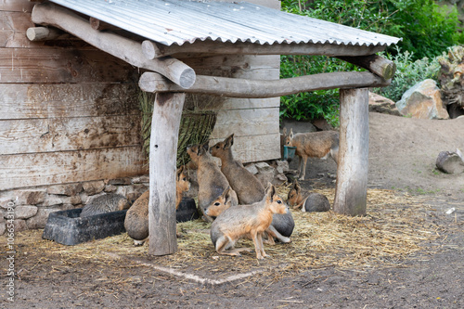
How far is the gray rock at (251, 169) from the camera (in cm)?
920.3
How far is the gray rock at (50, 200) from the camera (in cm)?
714.8
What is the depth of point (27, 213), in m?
6.973
